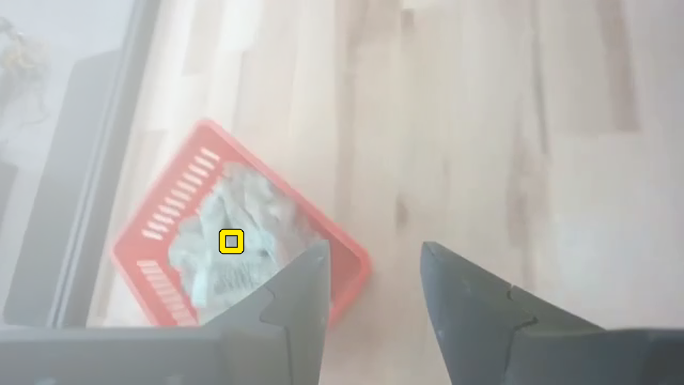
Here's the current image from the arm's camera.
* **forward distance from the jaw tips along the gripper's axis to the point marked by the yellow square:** 0.090 metres
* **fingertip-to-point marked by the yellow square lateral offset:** 0.079 metres to the left
